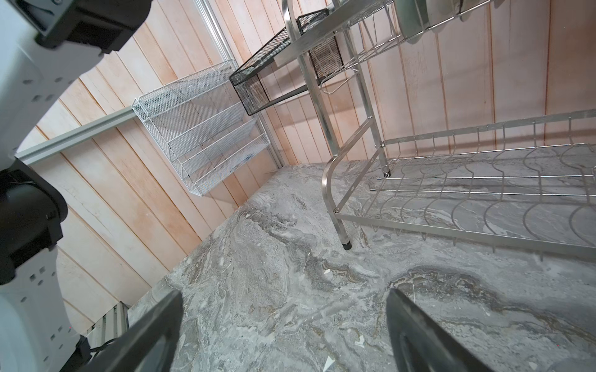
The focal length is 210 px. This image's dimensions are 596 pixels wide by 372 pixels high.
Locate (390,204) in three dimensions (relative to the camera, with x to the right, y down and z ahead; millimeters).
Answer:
(225, 41, 447)

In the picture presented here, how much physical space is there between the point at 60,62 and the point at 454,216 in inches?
20.13

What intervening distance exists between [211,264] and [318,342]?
0.379 meters

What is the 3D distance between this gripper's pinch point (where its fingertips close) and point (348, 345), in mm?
246

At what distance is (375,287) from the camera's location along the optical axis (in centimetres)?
31.8

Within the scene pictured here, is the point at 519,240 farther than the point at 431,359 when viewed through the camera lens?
Yes

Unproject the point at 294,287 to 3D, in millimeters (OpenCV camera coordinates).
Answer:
(15, 180, 388)

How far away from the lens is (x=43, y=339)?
0.258m

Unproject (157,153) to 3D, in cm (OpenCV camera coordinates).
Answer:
(-43.7, -9.6, 70.7)

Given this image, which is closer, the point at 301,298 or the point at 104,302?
the point at 301,298

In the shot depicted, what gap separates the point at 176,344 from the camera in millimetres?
82

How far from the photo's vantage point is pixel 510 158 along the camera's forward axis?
39.3 centimetres

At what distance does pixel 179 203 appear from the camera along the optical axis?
758 millimetres

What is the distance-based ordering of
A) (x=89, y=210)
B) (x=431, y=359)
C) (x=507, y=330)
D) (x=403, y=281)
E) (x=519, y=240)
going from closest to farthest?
(x=431, y=359) → (x=507, y=330) → (x=519, y=240) → (x=403, y=281) → (x=89, y=210)

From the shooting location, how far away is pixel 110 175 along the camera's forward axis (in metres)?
0.633

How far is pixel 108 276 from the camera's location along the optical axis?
640mm

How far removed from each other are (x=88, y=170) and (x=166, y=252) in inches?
13.08

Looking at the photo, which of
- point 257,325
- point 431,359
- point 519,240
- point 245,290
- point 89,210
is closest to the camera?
point 431,359

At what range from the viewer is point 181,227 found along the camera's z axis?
2.509 feet

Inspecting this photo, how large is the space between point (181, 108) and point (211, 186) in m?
0.250

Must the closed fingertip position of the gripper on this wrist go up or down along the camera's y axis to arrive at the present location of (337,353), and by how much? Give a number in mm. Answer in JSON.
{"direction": "down", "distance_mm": 158}

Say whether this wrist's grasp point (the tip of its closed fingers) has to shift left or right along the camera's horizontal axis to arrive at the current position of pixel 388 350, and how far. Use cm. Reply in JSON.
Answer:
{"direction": "right", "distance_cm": 12.3}

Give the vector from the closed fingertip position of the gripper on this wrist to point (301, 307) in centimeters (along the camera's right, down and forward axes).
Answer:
(2.6, 14.4, 25.4)

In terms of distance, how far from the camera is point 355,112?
2.060ft

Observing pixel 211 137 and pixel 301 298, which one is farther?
pixel 211 137

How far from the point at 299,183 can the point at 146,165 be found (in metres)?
0.512

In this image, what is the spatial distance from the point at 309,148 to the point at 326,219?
39.0 centimetres
